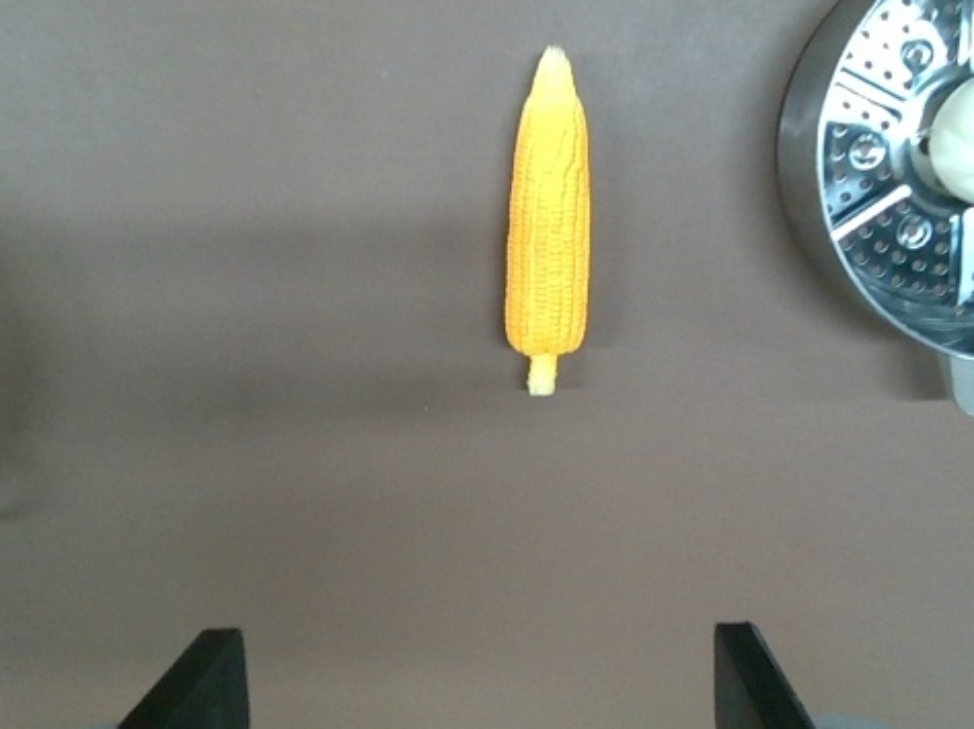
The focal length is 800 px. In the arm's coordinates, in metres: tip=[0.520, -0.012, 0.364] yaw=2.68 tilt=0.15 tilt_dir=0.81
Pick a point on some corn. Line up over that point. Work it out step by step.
Corn: pixel (545, 302)
Where the gripper would land: (534, 309)
Offset right in the image ≈ 0.006 m
Offset up in the image ≈ 0.003 m
Image right, in the arm's axes = (cos(yaw), sin(yaw)) = (cos(2.68), sin(2.68)) = (-0.895, 0.445)
Image up, in the arm's axes = (-sin(yaw), cos(yaw)) = (-0.445, -0.895)
Move = offset right * image right + offset up * image up = 0.006 * (-0.895, 0.445) + 0.003 * (-0.445, -0.895) = (-0.007, 0.000) m
Goal = tip + move = (0.520, -0.012) + (-0.007, 0.000) = (0.513, -0.012) m
Length of the move = sqrt((-0.007)^2 + 0.000^2) = 0.007 m
Lined up before moving (within 0.02 m)? 0.007 < 0.02, so yes
